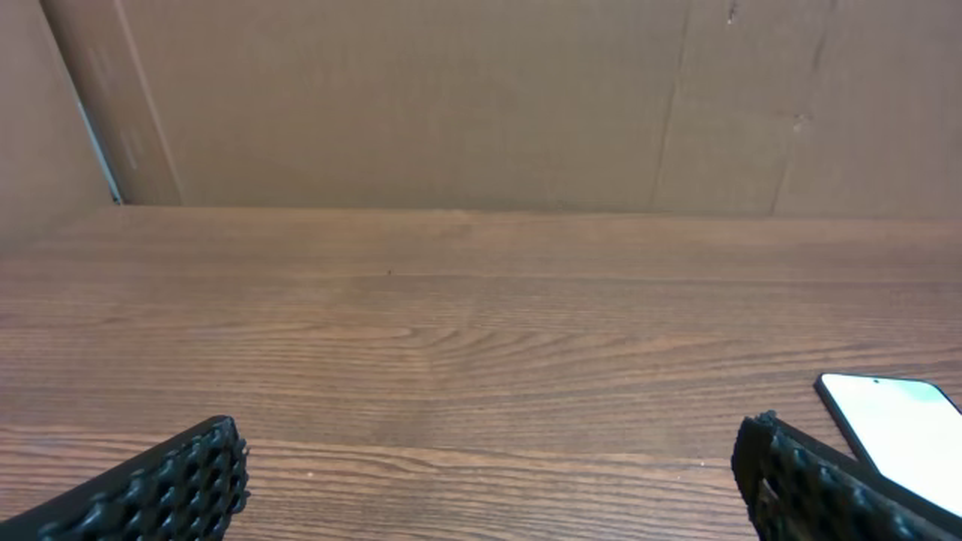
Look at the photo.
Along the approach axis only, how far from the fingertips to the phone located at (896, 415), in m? 0.166 m along the approach axis.
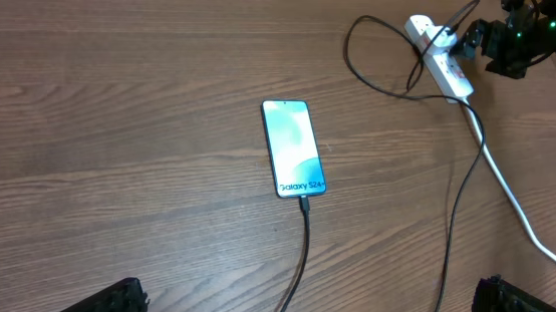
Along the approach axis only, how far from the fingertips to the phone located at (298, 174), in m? 0.362 m along the approach axis.
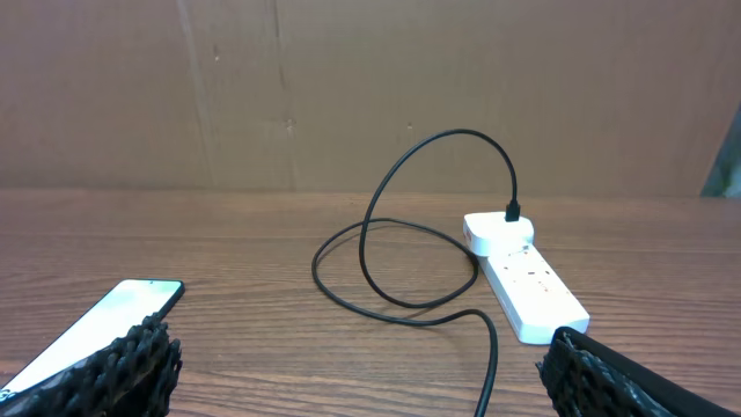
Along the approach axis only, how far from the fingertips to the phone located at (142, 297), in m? 0.238 m along the approach axis.
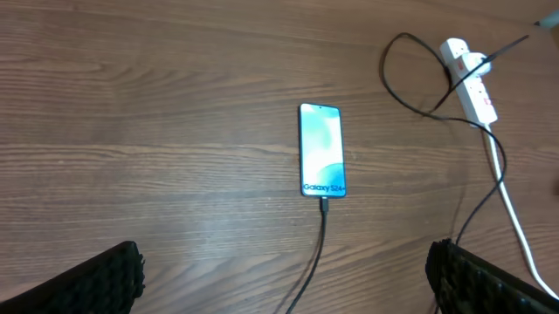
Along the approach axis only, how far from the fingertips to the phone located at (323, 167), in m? 0.332 m along the approach axis.
